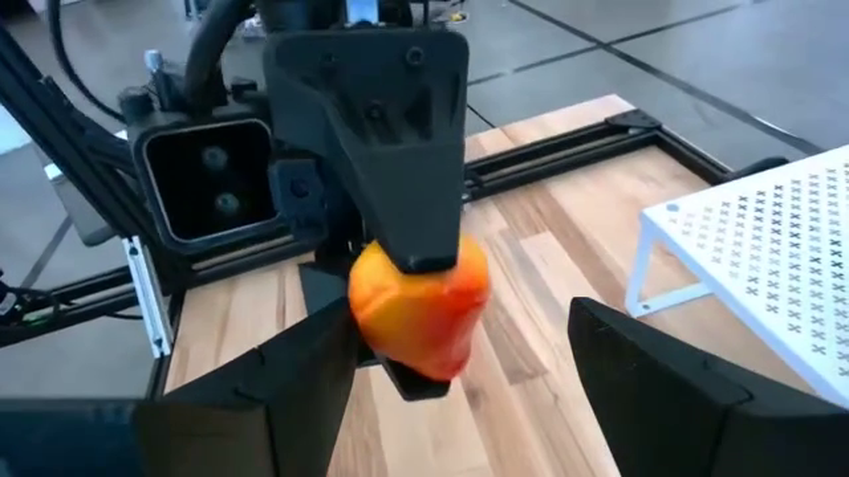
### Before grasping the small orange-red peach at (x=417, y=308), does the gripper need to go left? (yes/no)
yes

